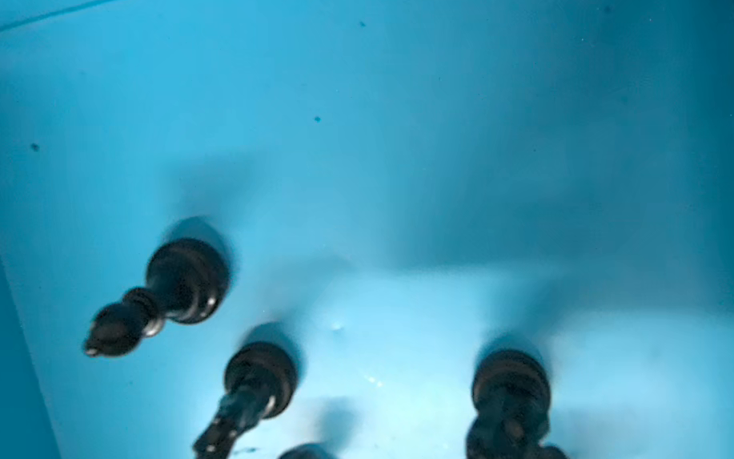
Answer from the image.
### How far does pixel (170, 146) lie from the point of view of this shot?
About 13.2 cm

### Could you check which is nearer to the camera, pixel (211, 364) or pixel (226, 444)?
Pixel (226, 444)

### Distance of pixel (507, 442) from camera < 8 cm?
No

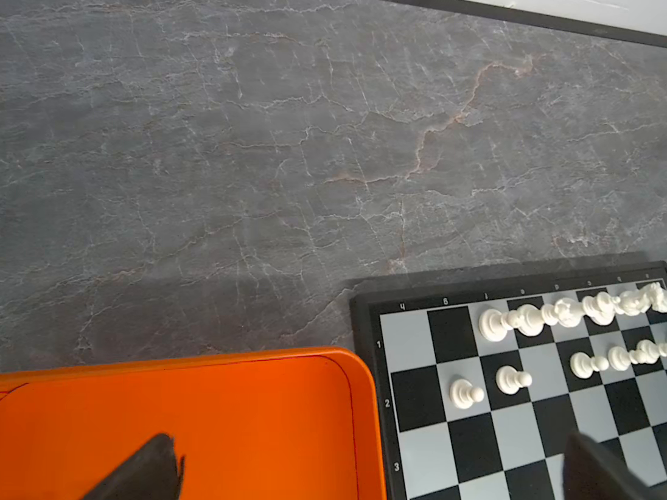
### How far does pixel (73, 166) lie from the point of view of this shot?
About 26.4 cm

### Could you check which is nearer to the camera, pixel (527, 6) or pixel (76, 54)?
Pixel (76, 54)

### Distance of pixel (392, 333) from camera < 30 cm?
Yes

